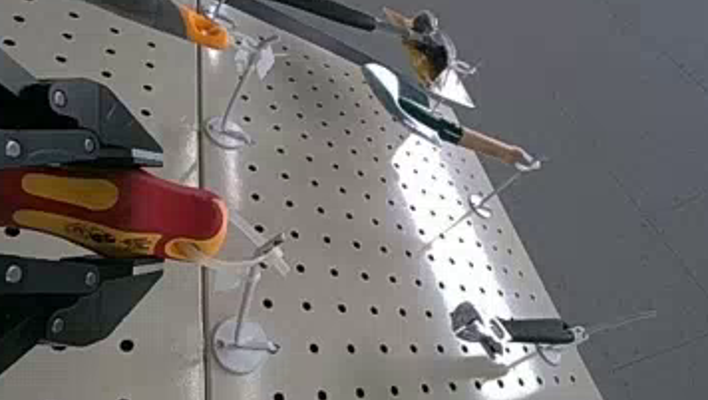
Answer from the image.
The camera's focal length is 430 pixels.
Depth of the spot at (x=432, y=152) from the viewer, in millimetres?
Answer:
It's about 558mm away.
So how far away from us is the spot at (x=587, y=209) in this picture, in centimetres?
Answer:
Its depth is about 96.3cm.
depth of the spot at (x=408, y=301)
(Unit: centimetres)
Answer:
Somewhere near 35.6cm.
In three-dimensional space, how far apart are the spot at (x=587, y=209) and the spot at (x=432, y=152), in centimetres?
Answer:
Close to 58.3cm.
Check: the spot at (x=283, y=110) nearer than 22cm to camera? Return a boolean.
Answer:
False
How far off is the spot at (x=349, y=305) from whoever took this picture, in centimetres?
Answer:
It's roughly 31.5cm from the lens.
